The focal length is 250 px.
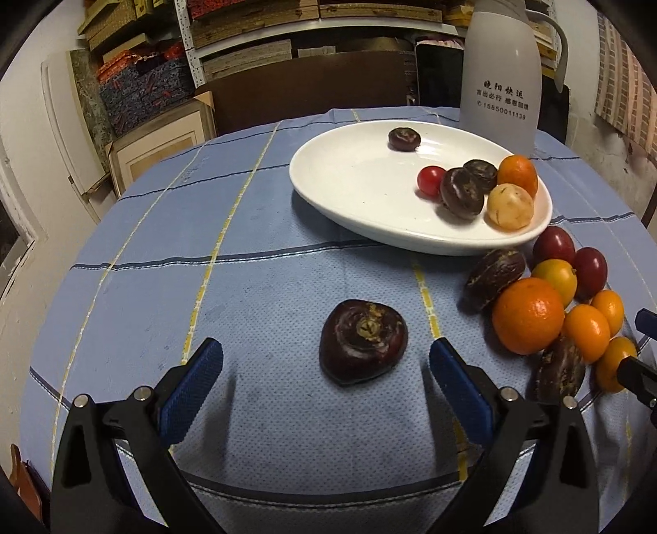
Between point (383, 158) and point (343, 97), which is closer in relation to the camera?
point (383, 158)

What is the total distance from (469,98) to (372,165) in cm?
22.2

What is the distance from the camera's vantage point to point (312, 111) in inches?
35.76

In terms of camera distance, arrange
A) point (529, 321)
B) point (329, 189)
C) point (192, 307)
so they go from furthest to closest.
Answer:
point (329, 189) → point (192, 307) → point (529, 321)

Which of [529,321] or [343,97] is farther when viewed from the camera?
[343,97]

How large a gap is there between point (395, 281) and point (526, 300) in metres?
0.09

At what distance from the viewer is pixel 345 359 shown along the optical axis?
0.360 ft

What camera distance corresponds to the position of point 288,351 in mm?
139

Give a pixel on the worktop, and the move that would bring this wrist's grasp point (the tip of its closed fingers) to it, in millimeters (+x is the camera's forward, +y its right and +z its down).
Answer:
[255, 229], offset (88, -62, -71)

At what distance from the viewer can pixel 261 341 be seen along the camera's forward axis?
145 mm

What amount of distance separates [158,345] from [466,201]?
252 mm

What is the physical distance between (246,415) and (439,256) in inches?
6.41

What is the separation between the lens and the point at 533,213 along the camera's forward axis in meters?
0.15

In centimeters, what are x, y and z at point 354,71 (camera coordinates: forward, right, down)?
(79.5, 12.1, -81.3)

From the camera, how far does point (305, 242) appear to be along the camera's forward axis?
198mm

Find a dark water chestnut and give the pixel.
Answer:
(363, 341)

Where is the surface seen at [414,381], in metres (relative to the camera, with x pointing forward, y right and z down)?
(0.117, 0.046, 0.058)

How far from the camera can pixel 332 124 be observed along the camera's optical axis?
1.322 ft

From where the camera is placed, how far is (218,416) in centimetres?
11.5
